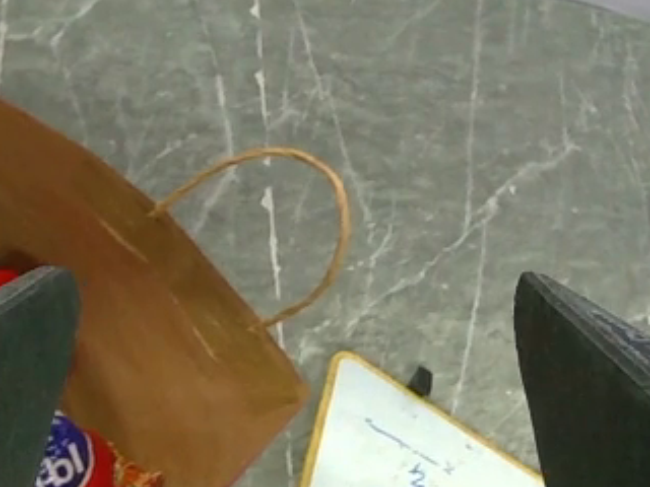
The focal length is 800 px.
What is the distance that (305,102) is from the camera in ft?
2.381

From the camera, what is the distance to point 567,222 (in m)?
0.808

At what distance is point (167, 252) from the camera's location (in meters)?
0.383

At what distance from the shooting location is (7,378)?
0.119 meters

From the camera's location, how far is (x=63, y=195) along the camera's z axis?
0.398 metres

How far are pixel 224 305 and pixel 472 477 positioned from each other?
1.020 feet

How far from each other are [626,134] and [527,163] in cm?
16.0

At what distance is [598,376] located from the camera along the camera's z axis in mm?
106

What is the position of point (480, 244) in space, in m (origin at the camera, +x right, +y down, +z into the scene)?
(0.147, 0.000, 0.752)

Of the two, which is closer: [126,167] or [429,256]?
[126,167]

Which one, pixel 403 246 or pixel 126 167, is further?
pixel 403 246

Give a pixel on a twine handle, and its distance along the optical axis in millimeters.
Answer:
(287, 189), 687 millimeters

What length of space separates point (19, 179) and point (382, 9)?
492 mm

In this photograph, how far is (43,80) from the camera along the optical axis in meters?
0.630

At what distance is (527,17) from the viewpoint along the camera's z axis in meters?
0.890

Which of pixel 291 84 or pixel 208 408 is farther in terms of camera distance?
pixel 291 84

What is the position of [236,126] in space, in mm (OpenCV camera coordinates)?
(-77, -102, 687)

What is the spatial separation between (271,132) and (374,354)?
0.212 meters
